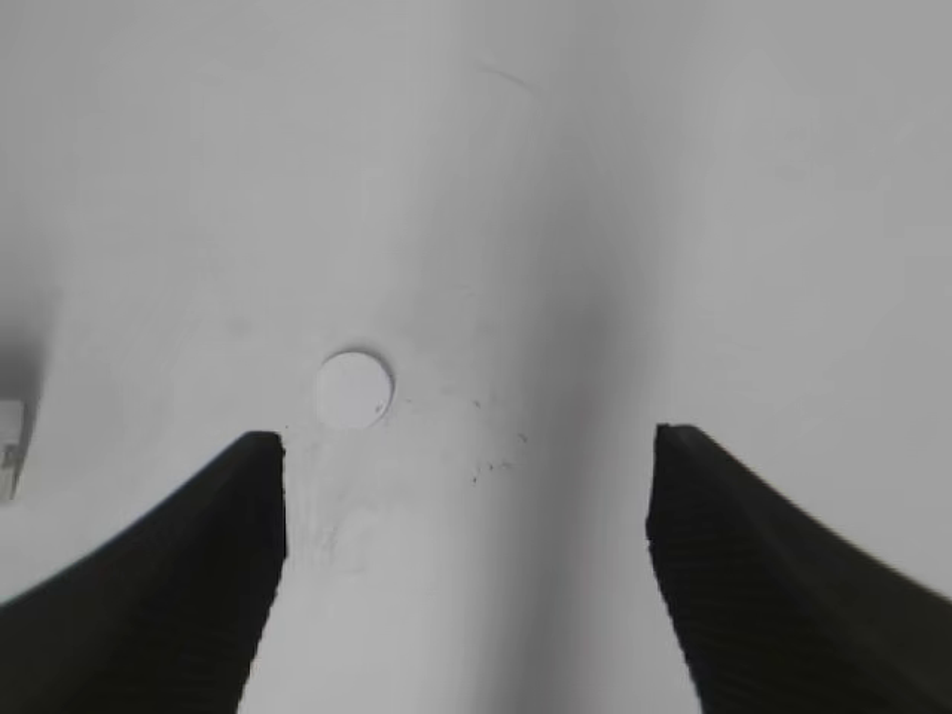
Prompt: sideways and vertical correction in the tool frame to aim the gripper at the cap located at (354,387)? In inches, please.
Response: You'd move 2.2 inches to the left and 4.1 inches down.

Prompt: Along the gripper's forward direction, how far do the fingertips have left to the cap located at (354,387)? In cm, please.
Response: I'd say 22.3 centimetres.

